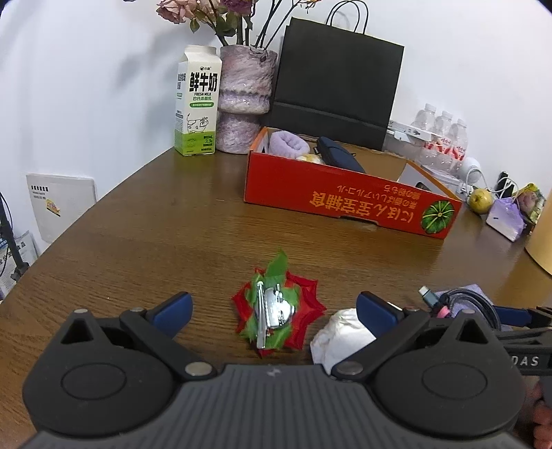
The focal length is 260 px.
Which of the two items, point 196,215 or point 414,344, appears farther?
point 196,215

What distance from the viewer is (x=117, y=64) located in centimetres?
51.7

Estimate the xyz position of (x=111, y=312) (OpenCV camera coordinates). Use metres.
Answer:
(-0.124, 0.062, 0.160)

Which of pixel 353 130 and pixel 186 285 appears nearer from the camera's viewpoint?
pixel 186 285

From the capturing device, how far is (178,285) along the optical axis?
20.1 centimetres

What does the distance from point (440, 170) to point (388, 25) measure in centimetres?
41.9

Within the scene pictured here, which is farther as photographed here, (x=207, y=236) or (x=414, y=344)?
(x=207, y=236)

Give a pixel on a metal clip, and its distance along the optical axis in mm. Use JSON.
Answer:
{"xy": [278, 310], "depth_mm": 154}

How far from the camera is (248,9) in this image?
339 mm

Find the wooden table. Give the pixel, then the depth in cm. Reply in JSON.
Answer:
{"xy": [172, 225], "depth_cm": 27.6}

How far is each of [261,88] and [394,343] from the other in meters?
0.527

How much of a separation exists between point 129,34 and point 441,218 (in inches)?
33.77

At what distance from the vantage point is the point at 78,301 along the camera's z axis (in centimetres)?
15.8

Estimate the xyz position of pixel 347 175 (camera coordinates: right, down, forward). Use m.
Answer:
(0.092, -0.070, 0.314)

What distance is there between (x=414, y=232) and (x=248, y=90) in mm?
407

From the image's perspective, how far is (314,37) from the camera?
419 mm

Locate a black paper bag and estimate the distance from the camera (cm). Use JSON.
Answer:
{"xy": [334, 79], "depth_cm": 46.3}

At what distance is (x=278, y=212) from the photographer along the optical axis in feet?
1.112

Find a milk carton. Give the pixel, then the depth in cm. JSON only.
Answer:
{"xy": [198, 103], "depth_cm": 45.0}

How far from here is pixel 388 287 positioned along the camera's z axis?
24.0 cm

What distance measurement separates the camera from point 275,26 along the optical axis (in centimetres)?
48.5
